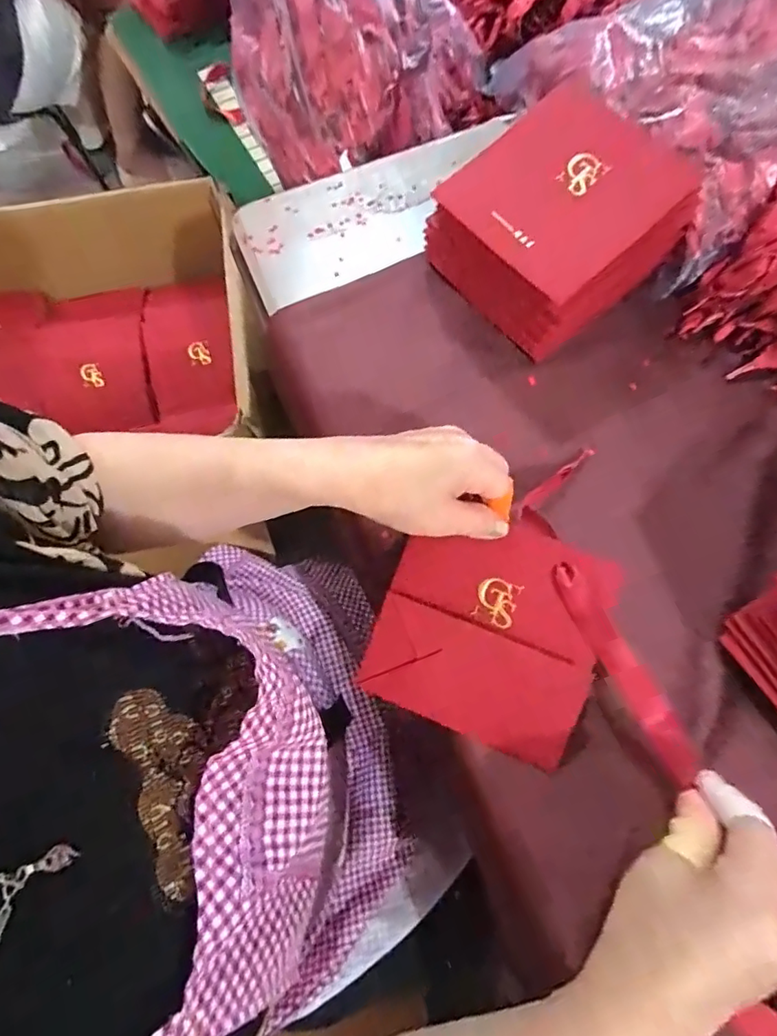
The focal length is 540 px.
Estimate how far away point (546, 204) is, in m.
0.382
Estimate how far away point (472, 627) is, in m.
0.353
